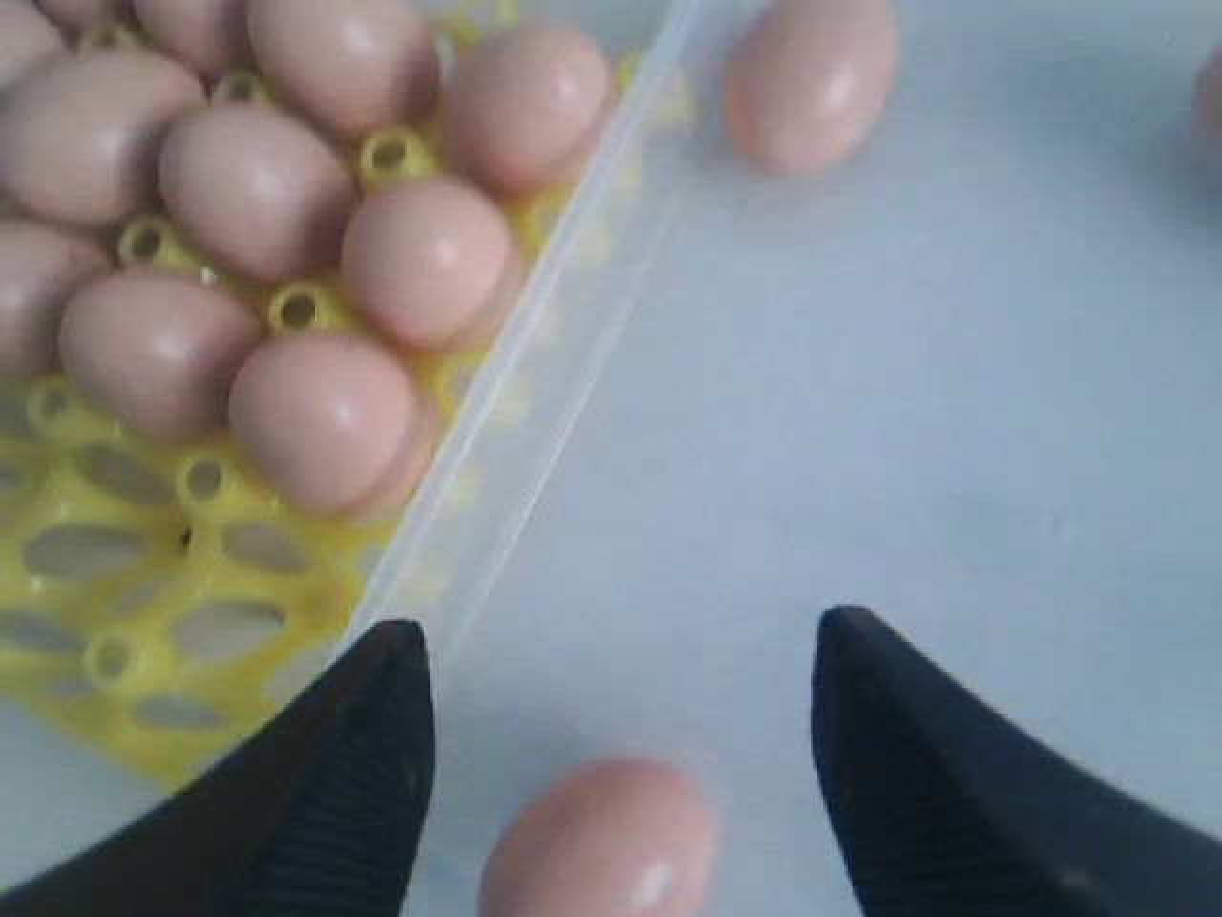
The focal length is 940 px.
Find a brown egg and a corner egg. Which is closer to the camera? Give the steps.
Brown egg: at (621, 839), depth: about 19.8 cm
Corner egg: at (83, 125), depth: about 22.9 cm
Compare the depths: 19.8 < 22.9
Closer: brown egg
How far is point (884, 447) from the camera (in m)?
0.249
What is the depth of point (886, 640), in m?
0.105
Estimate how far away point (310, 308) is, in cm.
23.1
